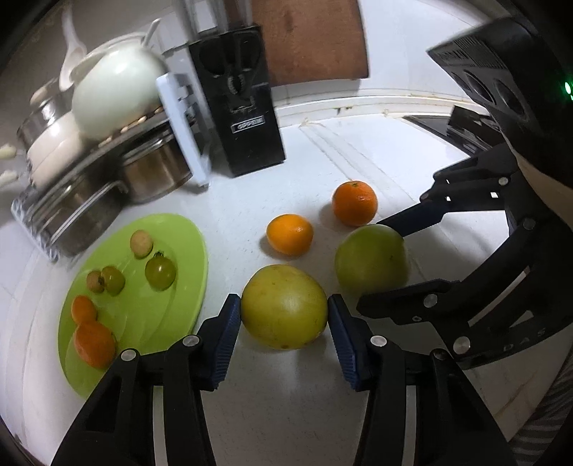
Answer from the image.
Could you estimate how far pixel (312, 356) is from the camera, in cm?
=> Looks like 12.3 centimetres.
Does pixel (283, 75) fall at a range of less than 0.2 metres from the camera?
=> nope
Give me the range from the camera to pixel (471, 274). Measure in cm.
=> Roughly 6.7 centimetres.
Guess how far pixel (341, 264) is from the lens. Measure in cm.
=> Close to 12.7 centimetres.
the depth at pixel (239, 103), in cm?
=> Approximately 23.4 centimetres.
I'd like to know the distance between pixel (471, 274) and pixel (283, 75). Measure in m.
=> Straight line: 0.432 metres.
